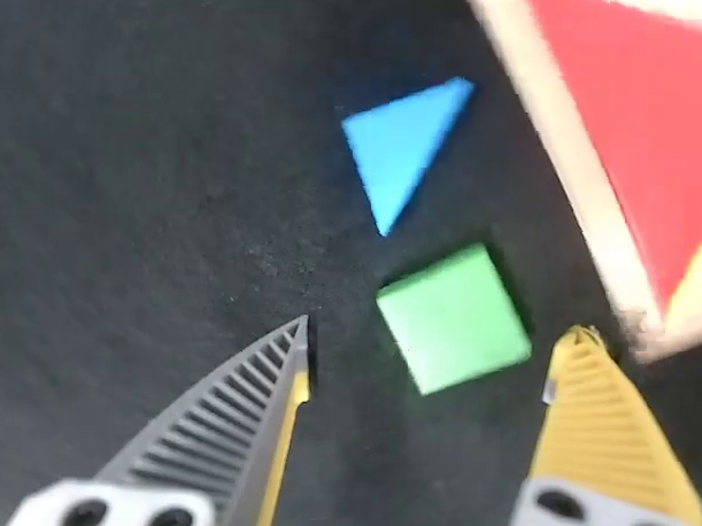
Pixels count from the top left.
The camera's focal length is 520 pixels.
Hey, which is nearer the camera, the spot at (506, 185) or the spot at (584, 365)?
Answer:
the spot at (584, 365)
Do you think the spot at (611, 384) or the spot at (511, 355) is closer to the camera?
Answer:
the spot at (611, 384)
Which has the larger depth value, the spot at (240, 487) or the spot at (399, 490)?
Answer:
the spot at (399, 490)
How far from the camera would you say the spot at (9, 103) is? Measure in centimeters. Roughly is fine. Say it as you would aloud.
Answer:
sixteen centimetres
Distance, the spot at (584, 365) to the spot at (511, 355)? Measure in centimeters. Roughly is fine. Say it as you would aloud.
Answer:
four centimetres
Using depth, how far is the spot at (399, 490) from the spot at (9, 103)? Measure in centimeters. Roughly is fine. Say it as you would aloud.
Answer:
eighteen centimetres
